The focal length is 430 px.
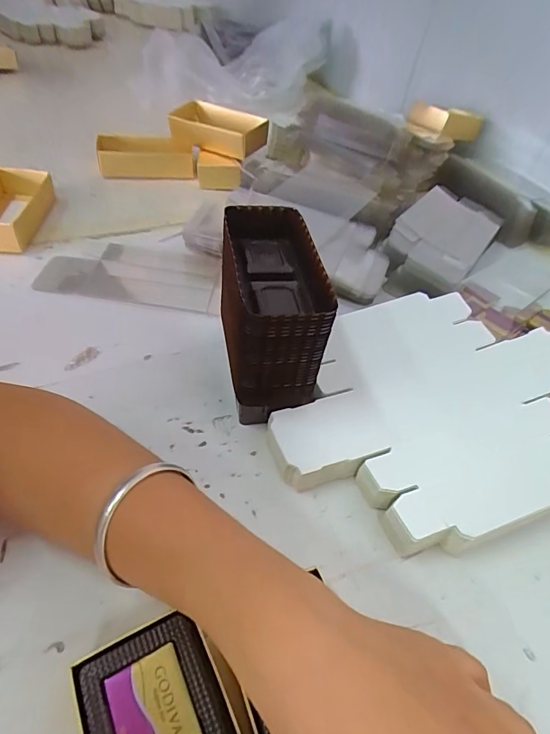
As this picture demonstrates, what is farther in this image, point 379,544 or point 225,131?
point 225,131

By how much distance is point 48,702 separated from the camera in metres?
0.205

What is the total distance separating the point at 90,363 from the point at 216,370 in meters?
0.100

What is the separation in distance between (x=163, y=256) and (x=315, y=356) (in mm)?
244

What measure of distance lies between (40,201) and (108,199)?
7.5 centimetres

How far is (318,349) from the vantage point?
272 millimetres

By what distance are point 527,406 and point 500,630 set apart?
153 millimetres

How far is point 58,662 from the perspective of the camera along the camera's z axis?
0.216 m

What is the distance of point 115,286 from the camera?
415mm

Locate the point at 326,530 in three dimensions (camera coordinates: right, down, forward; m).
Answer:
(0.033, 0.106, 0.281)

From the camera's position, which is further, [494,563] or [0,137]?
[0,137]

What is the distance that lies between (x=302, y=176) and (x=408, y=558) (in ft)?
1.350

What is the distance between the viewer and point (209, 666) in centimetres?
19.6

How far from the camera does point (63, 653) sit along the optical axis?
21.9 cm

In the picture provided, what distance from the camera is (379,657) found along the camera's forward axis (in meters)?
0.154

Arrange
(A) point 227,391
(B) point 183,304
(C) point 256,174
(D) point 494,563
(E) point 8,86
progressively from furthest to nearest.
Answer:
(E) point 8,86 > (C) point 256,174 > (B) point 183,304 > (A) point 227,391 > (D) point 494,563

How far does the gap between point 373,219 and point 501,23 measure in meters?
0.757

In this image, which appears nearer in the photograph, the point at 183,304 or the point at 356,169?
the point at 183,304

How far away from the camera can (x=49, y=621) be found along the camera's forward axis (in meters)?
0.227

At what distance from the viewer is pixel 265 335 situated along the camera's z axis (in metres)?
0.250

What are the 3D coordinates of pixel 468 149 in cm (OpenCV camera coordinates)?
(28.1, -31.6, 63.1)

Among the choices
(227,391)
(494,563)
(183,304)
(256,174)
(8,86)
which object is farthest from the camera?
(8,86)

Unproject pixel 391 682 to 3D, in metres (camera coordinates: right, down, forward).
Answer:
(0.040, 0.107, 0.148)
